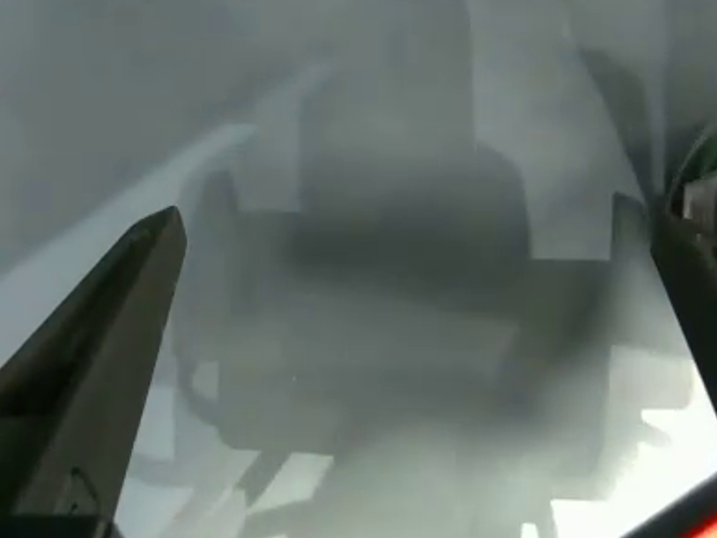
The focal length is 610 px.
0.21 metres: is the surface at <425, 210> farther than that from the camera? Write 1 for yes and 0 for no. 0
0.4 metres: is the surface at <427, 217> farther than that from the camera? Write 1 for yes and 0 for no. 0
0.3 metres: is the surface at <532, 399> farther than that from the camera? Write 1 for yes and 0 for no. 0
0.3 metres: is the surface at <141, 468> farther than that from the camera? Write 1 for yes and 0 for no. 0
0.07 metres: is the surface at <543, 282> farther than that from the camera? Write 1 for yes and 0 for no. 1
